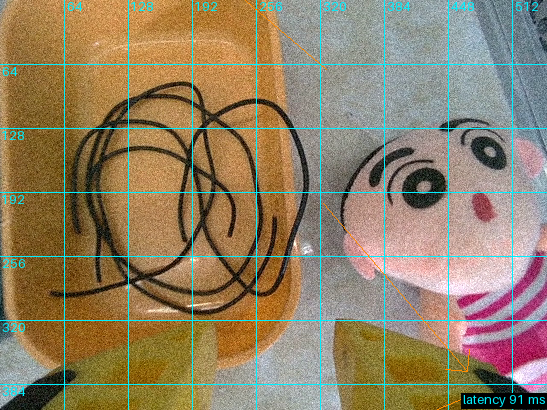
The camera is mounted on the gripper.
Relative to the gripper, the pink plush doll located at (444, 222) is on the right.
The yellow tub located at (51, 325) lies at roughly 197 mm from the camera.
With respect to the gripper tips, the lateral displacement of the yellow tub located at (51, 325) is 132 mm left.
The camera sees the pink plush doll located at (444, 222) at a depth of 169 mm.
